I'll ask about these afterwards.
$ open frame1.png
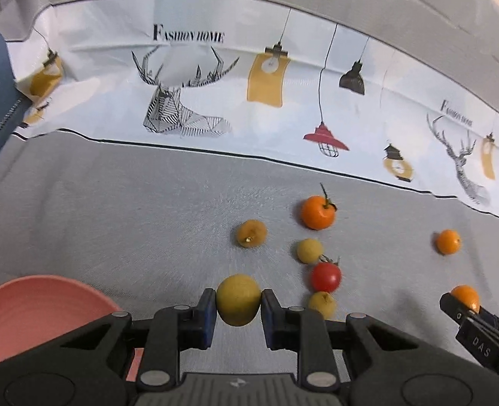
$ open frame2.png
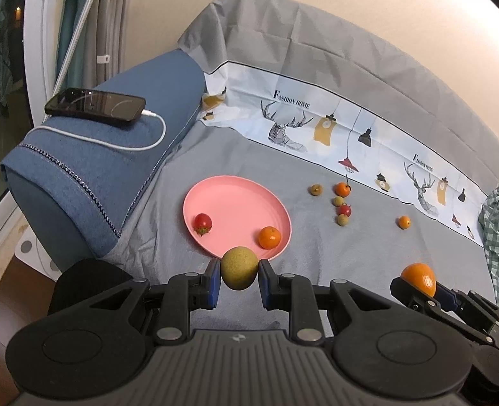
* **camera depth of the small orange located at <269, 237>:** 39.9 centimeters.
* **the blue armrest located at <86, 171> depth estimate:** 23.4 centimeters.
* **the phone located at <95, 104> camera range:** 27.9 centimeters.
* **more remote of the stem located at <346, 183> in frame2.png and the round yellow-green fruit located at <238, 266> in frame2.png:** The stem.
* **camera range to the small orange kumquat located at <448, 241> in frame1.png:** 33.6 centimeters.
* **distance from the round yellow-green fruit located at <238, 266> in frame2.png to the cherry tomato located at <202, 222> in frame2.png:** 25.9 centimeters.
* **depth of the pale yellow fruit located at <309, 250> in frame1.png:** 28.1 centimeters.
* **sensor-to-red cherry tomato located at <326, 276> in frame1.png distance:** 25.9 centimeters.
